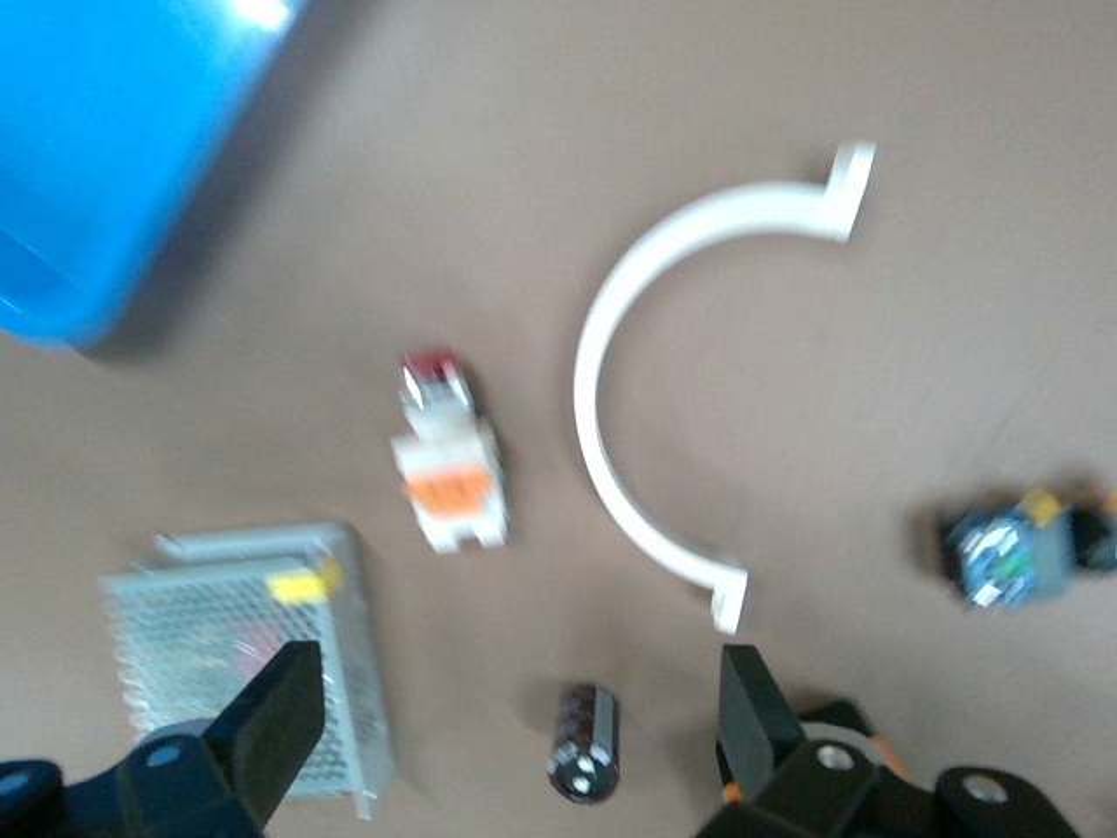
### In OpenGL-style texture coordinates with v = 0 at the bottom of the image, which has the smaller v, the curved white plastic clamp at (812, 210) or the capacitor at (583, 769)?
The capacitor.

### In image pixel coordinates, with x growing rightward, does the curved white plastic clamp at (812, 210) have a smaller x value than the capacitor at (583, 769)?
No.

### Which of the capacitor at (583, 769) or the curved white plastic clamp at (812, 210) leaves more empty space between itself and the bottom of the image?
The curved white plastic clamp.

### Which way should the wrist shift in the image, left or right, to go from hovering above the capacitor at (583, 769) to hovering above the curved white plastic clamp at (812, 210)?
Right.

